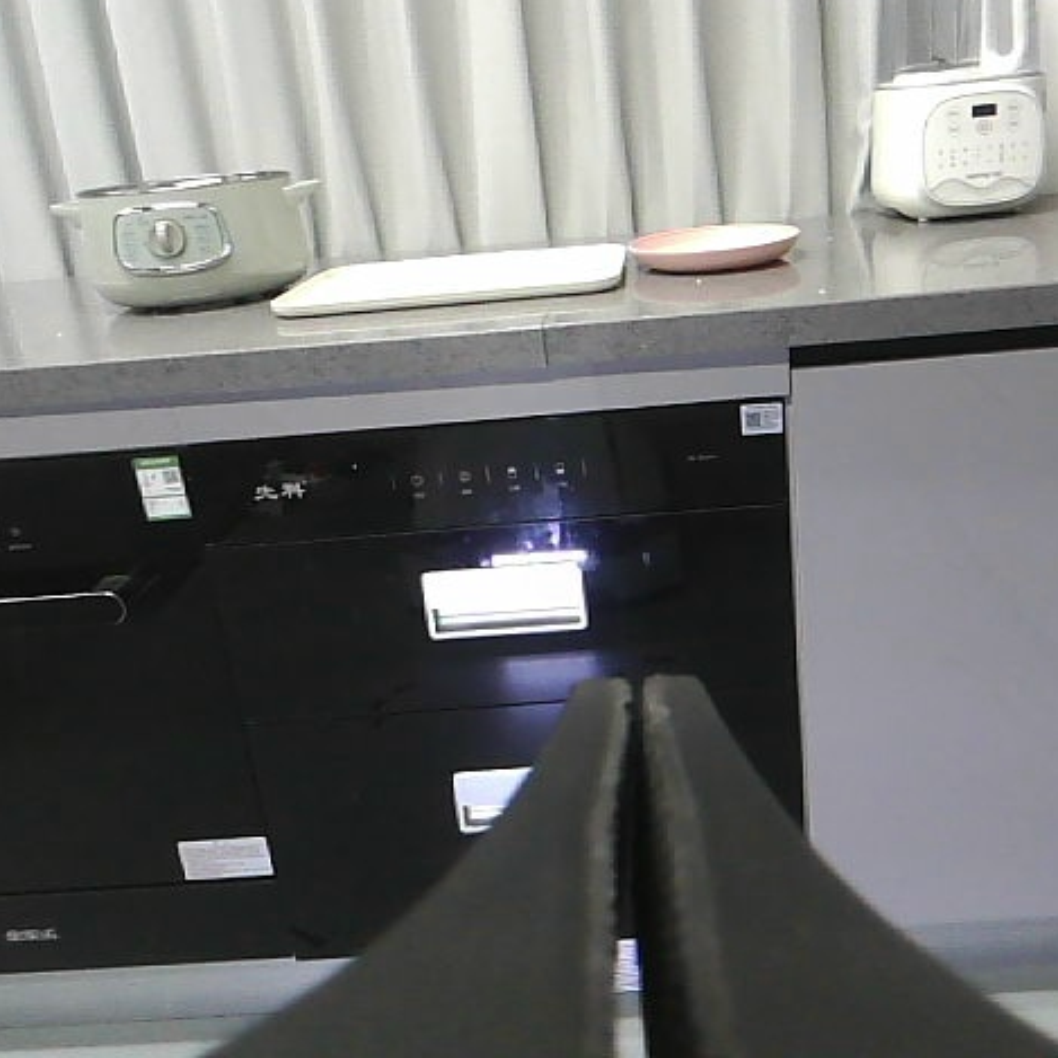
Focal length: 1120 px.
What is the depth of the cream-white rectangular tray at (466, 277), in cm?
125.2
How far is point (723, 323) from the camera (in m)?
1.032
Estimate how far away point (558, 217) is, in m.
1.651
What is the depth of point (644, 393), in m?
1.069
